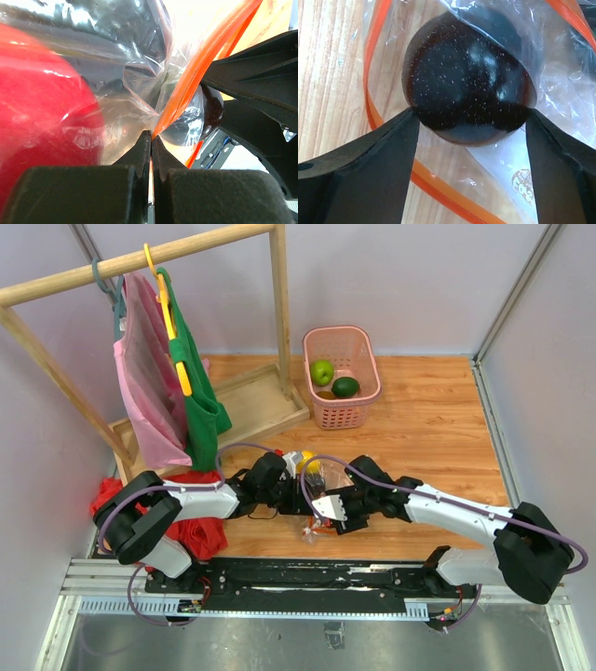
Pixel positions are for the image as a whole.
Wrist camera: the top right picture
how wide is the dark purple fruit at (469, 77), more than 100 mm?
No.
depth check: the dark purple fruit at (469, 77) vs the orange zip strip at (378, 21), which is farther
The orange zip strip.
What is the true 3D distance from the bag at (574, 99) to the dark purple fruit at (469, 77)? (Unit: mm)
99 mm.
